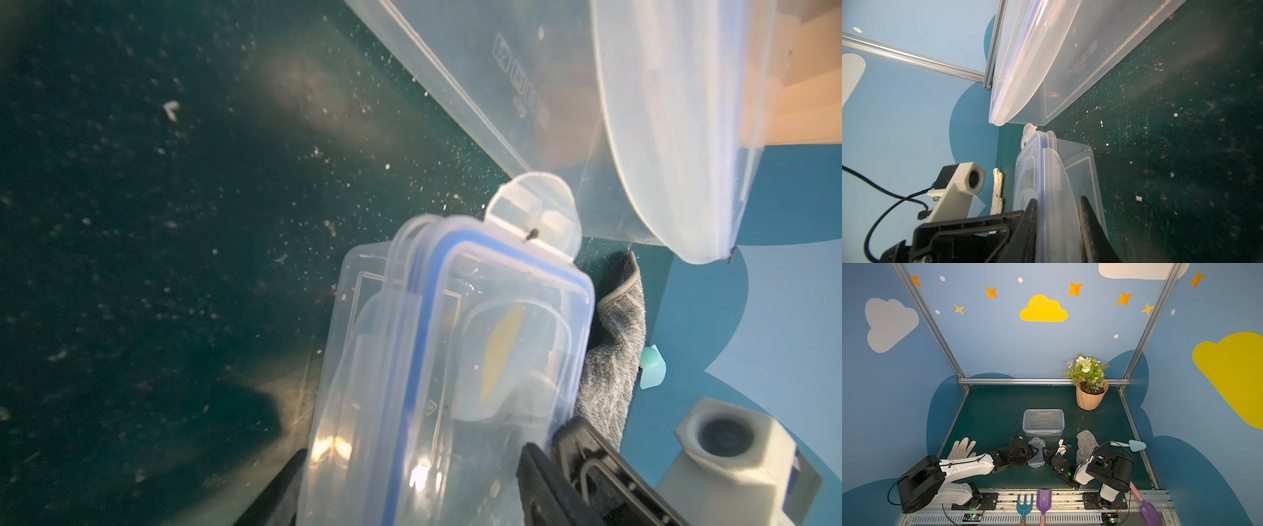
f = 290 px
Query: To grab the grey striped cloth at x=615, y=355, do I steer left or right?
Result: From what I can see, right.
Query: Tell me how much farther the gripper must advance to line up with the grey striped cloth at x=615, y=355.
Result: The grey striped cloth at x=615, y=355 is 14.8 cm ahead.
